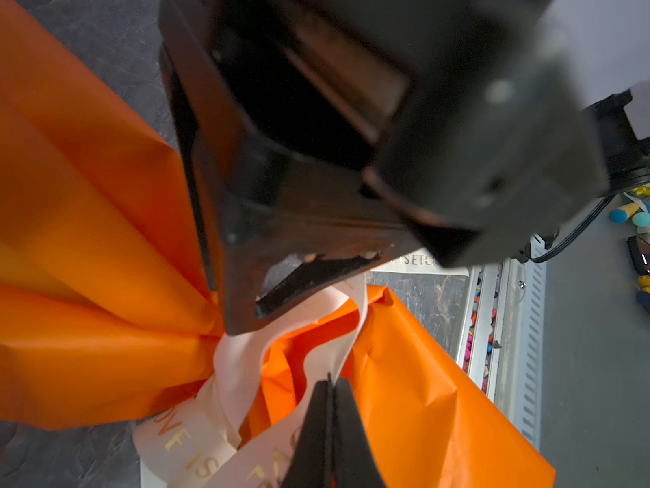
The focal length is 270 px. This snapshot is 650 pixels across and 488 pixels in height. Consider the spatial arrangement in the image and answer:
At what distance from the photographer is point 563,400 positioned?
32.1 centimetres

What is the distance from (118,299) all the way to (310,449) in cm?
7.4

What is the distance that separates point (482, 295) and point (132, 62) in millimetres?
375

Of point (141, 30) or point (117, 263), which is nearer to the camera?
point (117, 263)

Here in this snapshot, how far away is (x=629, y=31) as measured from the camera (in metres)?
0.452

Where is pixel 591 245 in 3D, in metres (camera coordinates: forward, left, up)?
(0.459, -0.450, -0.002)

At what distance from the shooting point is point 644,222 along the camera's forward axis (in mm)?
513

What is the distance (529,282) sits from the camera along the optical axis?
349 millimetres

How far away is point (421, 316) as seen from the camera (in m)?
0.256

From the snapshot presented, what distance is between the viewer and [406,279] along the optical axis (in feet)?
0.847

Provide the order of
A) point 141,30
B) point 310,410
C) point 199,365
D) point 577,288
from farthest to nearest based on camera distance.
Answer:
1. point 577,288
2. point 141,30
3. point 199,365
4. point 310,410

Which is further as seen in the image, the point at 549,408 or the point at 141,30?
the point at 549,408

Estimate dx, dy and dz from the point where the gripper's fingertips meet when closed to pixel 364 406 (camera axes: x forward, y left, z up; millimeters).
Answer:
(41, -20, -25)

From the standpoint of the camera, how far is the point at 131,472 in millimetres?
143

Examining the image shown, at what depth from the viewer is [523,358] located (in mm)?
310

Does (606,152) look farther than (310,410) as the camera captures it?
Yes

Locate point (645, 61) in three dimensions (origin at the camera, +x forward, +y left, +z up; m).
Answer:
(0.475, -0.566, 0.302)

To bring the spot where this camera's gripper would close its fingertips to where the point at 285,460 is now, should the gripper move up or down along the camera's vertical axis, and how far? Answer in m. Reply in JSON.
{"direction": "down", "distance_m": 0.018}

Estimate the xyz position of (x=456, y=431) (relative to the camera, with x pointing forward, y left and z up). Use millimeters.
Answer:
(126, -60, -80)

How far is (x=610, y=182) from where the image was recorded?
10.78 inches

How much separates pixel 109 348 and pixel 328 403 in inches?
3.03

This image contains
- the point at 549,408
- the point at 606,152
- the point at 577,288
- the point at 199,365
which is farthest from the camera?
the point at 577,288

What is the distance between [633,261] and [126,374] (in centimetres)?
78.4

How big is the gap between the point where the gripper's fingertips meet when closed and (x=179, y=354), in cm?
6.2

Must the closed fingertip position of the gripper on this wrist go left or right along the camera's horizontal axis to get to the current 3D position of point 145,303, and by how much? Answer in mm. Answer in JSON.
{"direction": "left", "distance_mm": 62}

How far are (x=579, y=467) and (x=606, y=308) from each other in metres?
0.241

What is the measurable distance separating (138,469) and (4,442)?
2.27 inches
